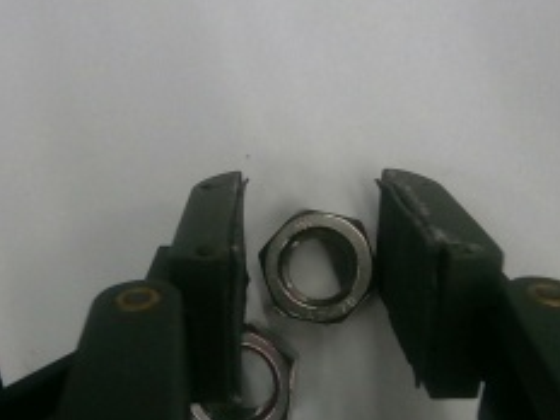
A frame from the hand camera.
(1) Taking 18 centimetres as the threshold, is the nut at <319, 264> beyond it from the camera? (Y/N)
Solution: N.
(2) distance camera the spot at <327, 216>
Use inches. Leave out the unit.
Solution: 3.9
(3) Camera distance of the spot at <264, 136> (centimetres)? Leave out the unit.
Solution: 11.6
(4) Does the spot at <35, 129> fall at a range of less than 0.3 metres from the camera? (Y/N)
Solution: Y.
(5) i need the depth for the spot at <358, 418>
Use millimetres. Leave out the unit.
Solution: 105
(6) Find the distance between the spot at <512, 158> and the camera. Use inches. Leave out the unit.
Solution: 4.3
